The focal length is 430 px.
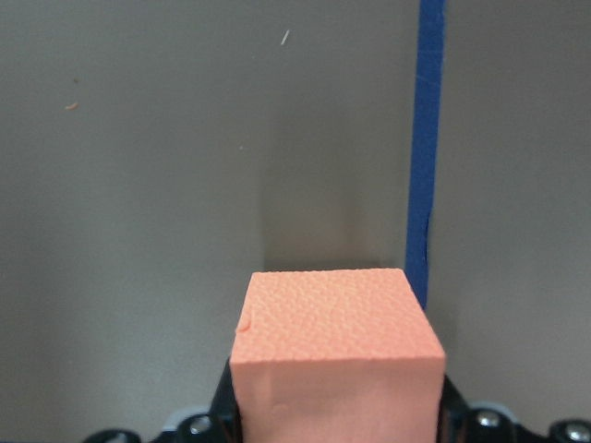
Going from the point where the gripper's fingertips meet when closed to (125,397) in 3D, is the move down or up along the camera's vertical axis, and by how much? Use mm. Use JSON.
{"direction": "down", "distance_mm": 21}

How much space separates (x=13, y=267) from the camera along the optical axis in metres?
0.18

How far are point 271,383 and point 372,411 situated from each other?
3.0cm

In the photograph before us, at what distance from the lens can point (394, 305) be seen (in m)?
0.14

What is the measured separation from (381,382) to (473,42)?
127 millimetres

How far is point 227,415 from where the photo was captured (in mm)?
117

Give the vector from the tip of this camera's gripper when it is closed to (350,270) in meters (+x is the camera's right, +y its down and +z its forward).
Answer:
(0.008, -0.039, 0.004)

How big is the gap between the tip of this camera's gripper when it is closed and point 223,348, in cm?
5.1

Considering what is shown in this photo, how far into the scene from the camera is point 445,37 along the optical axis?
0.529 feet

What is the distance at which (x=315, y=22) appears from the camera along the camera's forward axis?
162mm

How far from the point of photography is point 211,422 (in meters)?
0.12

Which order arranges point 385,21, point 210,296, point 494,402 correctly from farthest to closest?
point 210,296 → point 385,21 → point 494,402

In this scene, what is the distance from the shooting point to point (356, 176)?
0.562ft

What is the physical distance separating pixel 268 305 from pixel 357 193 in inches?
2.38

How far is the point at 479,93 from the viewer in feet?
0.54

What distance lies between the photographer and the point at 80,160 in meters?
0.17

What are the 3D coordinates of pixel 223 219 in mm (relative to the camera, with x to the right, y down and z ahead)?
(-30, -2, 176)

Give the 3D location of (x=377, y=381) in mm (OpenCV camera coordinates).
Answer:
(22, 44, 119)

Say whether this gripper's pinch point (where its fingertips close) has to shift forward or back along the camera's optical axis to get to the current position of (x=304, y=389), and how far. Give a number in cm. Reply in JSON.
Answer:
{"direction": "back", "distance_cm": 4.2}

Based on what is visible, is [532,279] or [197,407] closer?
[197,407]

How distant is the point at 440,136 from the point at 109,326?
160mm

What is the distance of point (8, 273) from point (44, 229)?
0.03m

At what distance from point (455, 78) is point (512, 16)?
0.03m

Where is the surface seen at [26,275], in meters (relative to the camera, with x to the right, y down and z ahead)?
(-0.117, 0.023, 0.184)

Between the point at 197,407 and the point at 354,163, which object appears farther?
the point at 354,163

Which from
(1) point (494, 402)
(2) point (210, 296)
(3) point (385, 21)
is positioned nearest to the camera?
(1) point (494, 402)

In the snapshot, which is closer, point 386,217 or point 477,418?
point 477,418
